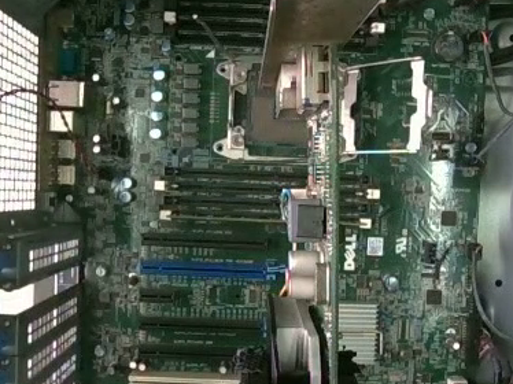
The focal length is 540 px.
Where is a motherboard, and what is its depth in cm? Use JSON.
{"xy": [191, 178], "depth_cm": 38.7}
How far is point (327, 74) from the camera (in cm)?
13.5
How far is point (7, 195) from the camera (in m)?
0.311
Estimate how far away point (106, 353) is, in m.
0.394
